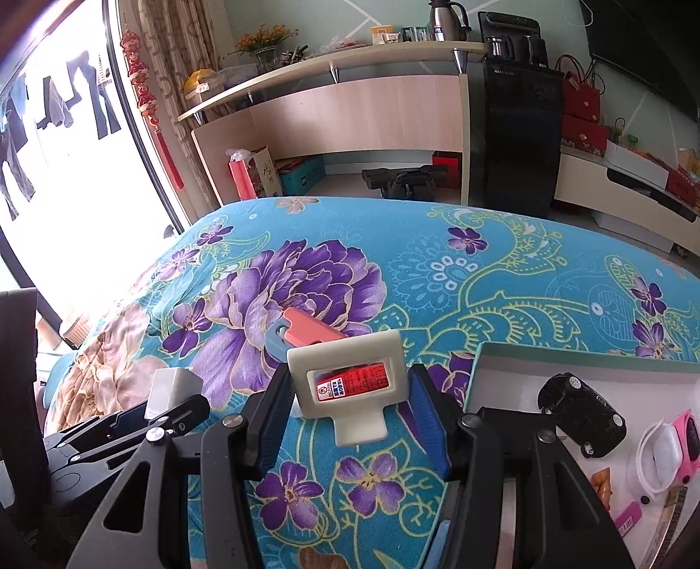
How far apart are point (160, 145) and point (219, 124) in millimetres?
350

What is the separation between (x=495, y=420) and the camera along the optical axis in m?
0.119

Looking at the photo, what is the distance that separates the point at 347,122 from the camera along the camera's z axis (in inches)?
46.46

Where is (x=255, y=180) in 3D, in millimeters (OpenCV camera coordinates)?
(-474, -614, 1205)

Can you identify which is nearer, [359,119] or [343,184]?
[359,119]

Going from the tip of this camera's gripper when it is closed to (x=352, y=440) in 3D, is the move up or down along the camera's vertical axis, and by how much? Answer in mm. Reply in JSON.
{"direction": "down", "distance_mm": 26}

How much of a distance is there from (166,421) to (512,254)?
0.318 metres

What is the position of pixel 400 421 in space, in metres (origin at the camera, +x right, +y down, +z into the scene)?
(0.034, 0.079, 0.161)

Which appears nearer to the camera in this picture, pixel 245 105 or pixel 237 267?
pixel 237 267

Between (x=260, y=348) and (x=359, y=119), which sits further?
(x=359, y=119)

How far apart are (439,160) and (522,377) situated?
131.5 centimetres

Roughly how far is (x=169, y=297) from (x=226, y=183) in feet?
4.066

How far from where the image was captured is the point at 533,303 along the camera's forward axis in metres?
0.196

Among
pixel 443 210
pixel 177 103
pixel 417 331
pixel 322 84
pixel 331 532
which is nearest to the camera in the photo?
pixel 331 532

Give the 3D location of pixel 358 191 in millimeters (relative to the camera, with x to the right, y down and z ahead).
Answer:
(53, -595, 1371)

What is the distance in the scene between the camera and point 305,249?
0.310 metres

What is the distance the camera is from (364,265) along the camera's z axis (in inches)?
10.59

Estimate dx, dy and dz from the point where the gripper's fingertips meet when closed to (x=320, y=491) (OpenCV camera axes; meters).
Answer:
(-0.019, 0.080, 0.004)

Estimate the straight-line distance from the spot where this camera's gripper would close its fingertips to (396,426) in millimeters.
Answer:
62

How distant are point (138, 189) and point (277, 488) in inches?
72.67

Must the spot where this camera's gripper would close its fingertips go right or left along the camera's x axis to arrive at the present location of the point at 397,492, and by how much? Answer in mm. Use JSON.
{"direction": "right", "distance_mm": 28}

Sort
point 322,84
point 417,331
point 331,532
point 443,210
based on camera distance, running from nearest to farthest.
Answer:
point 331,532
point 417,331
point 443,210
point 322,84

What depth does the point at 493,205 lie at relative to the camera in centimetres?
103.7

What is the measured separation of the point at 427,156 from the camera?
1.302m

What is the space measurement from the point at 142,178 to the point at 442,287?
1.745m

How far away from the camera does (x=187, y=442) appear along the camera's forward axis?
65mm

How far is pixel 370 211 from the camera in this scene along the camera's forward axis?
1.119ft
